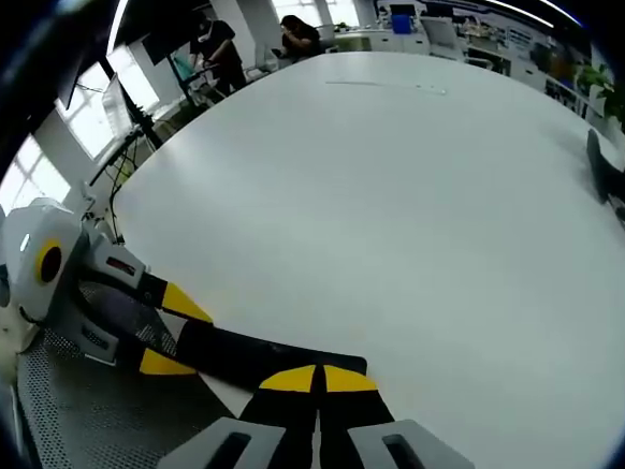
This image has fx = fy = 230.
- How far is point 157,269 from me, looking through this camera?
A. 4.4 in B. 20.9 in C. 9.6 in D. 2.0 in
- C
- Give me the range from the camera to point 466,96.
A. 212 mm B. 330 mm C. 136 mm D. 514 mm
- B
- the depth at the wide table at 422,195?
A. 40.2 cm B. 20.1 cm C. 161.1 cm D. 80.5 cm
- B
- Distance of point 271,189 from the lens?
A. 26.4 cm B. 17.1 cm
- A
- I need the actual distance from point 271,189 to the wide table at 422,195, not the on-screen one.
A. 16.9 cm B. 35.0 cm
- A
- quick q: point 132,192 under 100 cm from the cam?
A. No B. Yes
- B
